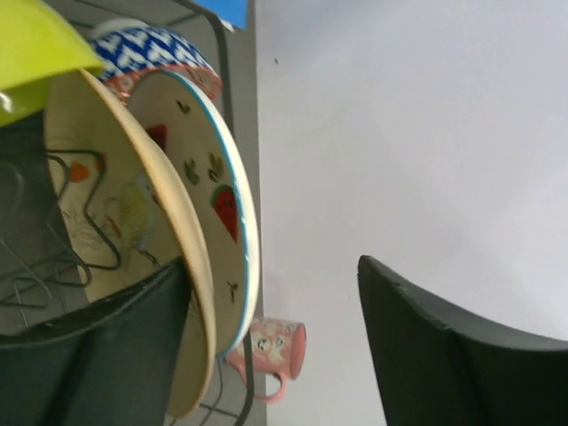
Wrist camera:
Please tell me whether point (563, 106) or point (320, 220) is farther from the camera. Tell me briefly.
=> That would be point (320, 220).
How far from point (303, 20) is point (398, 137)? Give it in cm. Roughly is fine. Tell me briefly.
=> That's roughly 25 centimetres.
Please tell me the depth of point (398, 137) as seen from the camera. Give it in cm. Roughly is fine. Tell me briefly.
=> Estimated at 57 centimetres.
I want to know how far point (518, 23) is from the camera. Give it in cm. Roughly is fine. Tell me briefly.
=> The camera is 49 centimetres from point (518, 23).
